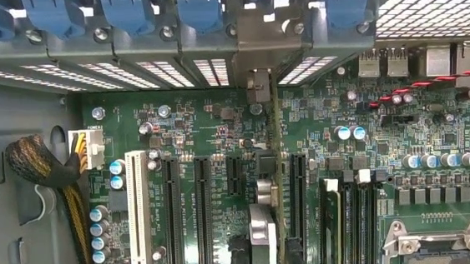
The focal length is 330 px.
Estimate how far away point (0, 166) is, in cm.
14.5
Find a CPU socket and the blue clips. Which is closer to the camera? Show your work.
CPU socket: pixel (435, 261), depth ≈ 22.1 cm
Blue clips: pixel (126, 2), depth ≈ 8.6 cm
Comparison: 8.6 < 22.1
Closer to the camera: blue clips
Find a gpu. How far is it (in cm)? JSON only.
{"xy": [268, 216], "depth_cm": 15.3}
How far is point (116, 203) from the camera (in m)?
0.208
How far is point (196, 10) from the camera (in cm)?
8.9
